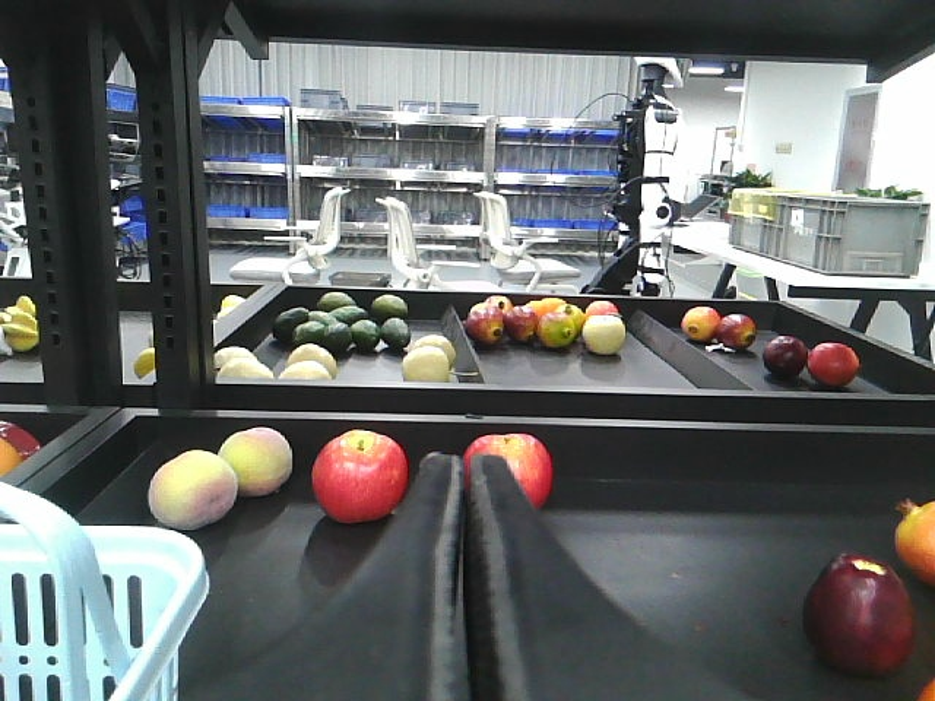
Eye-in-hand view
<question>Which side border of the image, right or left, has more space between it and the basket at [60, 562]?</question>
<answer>Right.</answer>
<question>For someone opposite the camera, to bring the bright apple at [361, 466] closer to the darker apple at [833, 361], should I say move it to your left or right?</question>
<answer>Left.</answer>
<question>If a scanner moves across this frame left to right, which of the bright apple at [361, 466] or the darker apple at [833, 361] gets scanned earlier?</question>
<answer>The bright apple.</answer>
